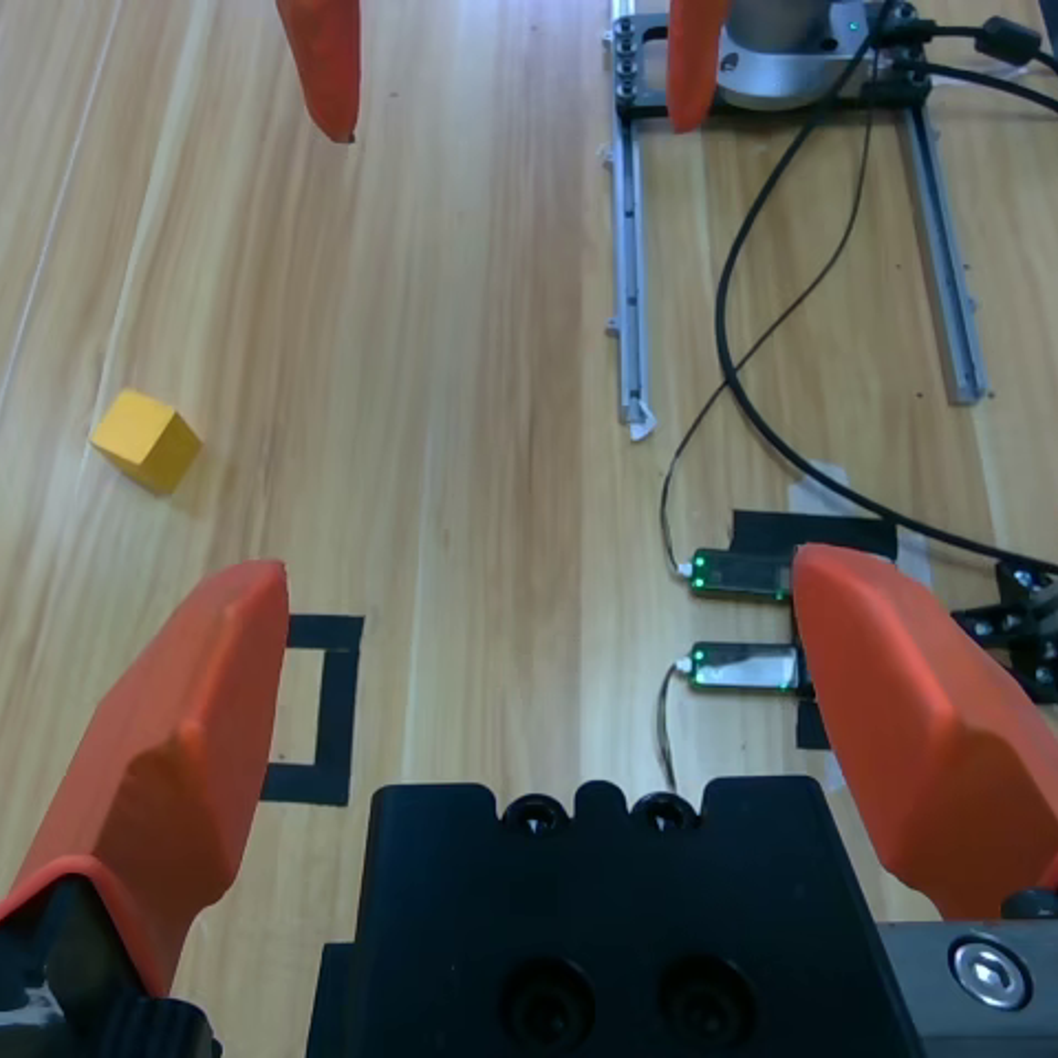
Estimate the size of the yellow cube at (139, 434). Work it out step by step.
Actual size ≈ 5.4 cm
Endpoints: (106, 412), (187, 466)
Apparent size = √((187 - 106)² + (466 - 412)²) = 97 px
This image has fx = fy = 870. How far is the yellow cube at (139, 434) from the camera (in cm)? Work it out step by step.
Distance = focal length · actual size / apparent size = 870 · 5.4 / 97 = 48.4 cm
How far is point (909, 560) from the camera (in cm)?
46.5
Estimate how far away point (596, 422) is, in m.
0.515
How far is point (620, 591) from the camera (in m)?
0.475
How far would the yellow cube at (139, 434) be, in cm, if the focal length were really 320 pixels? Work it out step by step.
Distance = focal length · actual size / apparent size = 320 · 5.4 / 97 = 17.8 cm
